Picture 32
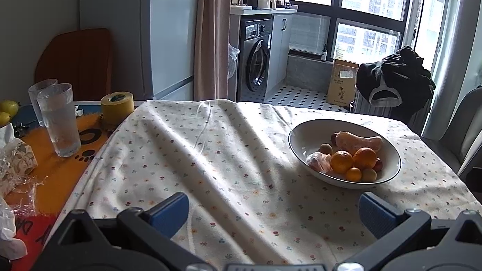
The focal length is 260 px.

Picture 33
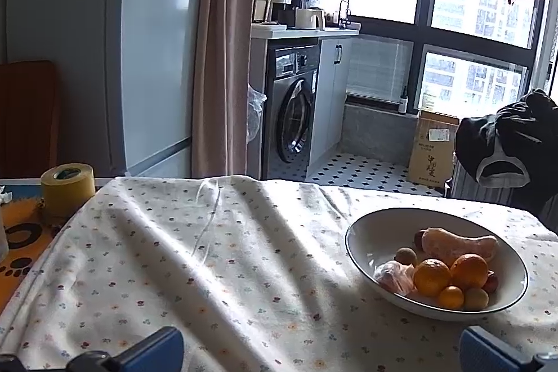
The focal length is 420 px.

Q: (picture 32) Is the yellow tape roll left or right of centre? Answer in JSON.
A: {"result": "left"}
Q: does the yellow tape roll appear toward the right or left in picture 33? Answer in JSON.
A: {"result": "left"}
